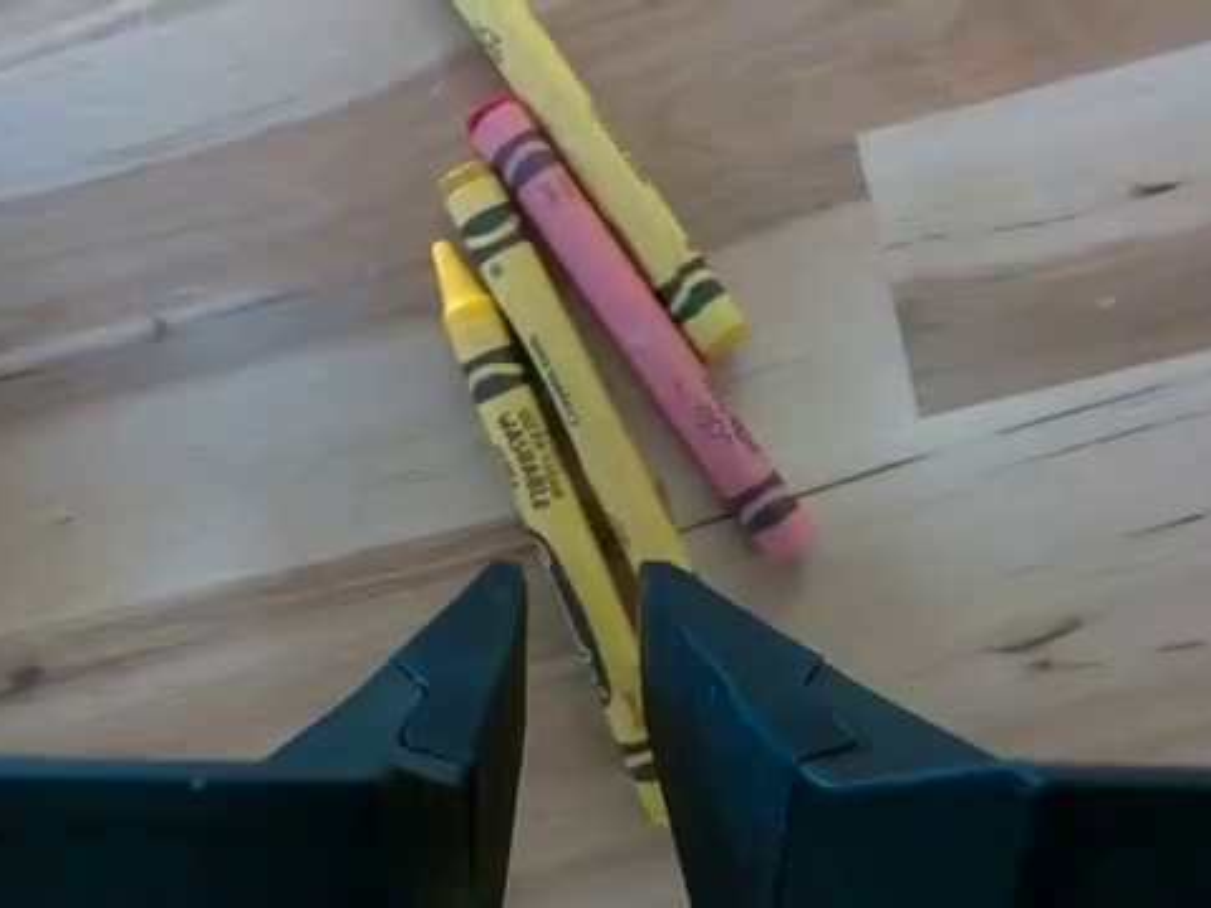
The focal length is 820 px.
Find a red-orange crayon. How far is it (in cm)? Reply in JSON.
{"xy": [629, 344], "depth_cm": 11.8}
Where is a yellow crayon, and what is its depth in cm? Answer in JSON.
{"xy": [531, 462], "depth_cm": 11.9}
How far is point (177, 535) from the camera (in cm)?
12.8
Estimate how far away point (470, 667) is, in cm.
7.3
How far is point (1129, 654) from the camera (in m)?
0.122
